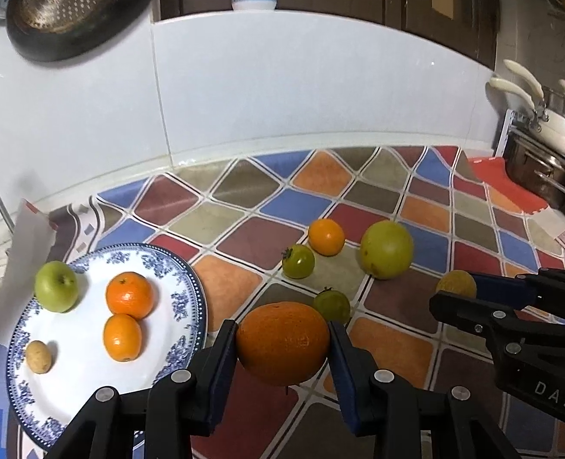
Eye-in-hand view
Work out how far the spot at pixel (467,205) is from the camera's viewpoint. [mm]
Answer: Looks like 336 millimetres.
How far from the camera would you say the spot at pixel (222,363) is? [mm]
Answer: Around 82 millimetres.
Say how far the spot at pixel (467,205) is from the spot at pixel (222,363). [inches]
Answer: Approximately 16.1 inches.
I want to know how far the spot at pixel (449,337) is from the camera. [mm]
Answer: I'd say 169 millimetres.
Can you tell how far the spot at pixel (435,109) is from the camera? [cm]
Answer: The spot at pixel (435,109) sits about 40.5 centimetres away.
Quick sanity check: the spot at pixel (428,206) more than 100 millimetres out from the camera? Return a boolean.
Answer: true
